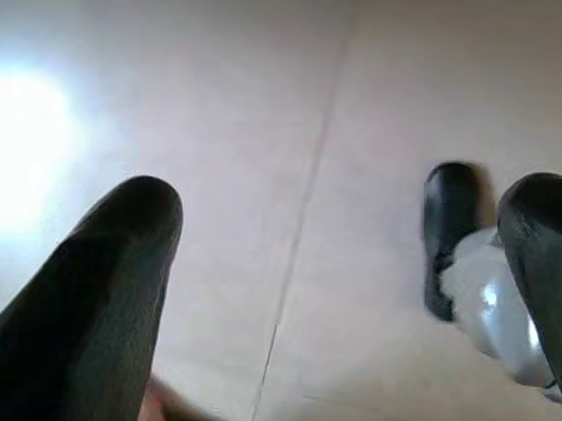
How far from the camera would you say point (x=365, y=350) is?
Approximately 66.5 centimetres.
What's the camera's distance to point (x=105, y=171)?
Approximately 69.8 centimetres.
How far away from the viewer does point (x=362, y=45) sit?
Approximately 62.5 centimetres.
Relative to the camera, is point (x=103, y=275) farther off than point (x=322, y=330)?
Nope.
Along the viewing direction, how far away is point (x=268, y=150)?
Approximately 65.9 centimetres.
